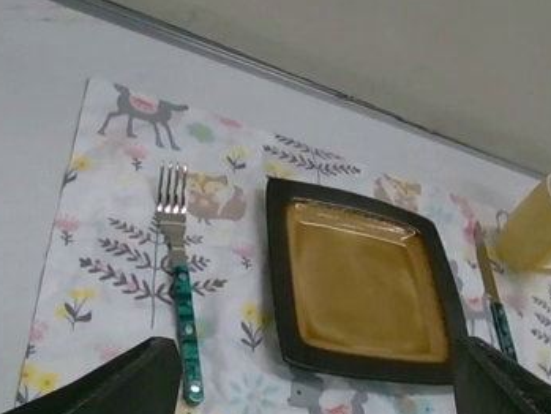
1. I'm trying to figure out if the spot at pixel (202, 191) or the spot at pixel (482, 166) is closer to the camera. Which? Answer in a sentence.
The spot at pixel (202, 191) is nearer the lens.
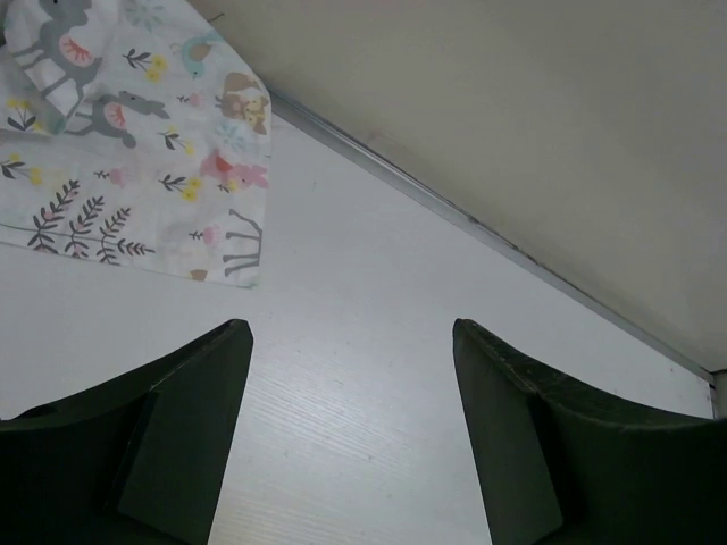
2. I'm trying to figure out if the spot at pixel (458, 504) or the spot at pixel (128, 311) is closer to the camera. Which? Answer in a sentence.
The spot at pixel (128, 311) is nearer the lens.
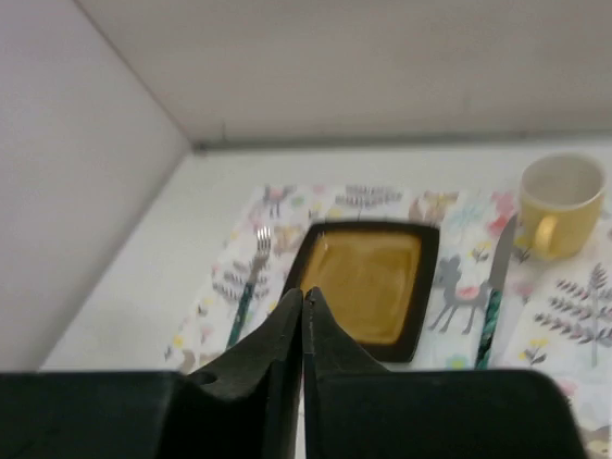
3. I'm trying to figure out if the spot at pixel (386, 141) or the spot at pixel (491, 269) is closer to the camera. Which? Answer in a sentence.
The spot at pixel (491, 269) is nearer the lens.
